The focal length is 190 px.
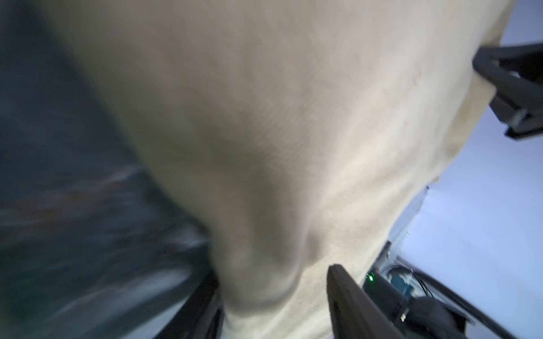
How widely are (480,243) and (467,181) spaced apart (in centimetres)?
15.6

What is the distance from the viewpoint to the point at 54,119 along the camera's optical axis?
0.134 feet

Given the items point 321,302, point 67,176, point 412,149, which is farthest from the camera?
point 321,302

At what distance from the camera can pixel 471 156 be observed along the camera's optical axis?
1.324ft

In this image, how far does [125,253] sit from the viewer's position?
2.42 inches

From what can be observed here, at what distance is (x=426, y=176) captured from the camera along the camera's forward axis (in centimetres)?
18.1

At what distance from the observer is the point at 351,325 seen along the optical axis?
0.061 m

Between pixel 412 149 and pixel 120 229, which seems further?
pixel 412 149

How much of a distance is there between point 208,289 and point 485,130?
547 mm

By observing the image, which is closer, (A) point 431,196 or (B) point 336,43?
(B) point 336,43

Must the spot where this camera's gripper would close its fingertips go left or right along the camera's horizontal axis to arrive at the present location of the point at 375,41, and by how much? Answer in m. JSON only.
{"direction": "right", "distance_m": 0.031}

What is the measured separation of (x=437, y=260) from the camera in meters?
0.549

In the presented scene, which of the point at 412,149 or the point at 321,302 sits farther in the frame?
the point at 321,302

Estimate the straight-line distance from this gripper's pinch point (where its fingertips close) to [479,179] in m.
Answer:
0.545

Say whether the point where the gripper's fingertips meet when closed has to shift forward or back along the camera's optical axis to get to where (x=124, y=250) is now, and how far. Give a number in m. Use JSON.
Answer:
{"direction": "back", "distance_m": 0.035}

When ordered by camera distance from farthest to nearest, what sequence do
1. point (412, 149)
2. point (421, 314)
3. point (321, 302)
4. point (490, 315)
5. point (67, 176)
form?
point (490, 315) > point (421, 314) > point (321, 302) > point (412, 149) > point (67, 176)

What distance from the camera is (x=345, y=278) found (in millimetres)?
80

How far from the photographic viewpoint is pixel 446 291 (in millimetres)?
555

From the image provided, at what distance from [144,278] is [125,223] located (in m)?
0.025

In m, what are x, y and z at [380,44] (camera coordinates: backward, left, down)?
(-0.059, -0.034, -0.036)

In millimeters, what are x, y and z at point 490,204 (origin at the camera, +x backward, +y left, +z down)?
(-410, -473, 76)

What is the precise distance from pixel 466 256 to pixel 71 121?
73.7 cm

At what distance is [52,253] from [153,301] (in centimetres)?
4.1

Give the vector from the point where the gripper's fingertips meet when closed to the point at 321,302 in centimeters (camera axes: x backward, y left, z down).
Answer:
(-5.1, -3.8, 4.7)

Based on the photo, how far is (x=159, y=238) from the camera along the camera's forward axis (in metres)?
0.067

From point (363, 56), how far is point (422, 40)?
3.8 cm

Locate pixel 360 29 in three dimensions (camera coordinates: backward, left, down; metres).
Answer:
(-0.053, -0.025, -0.036)
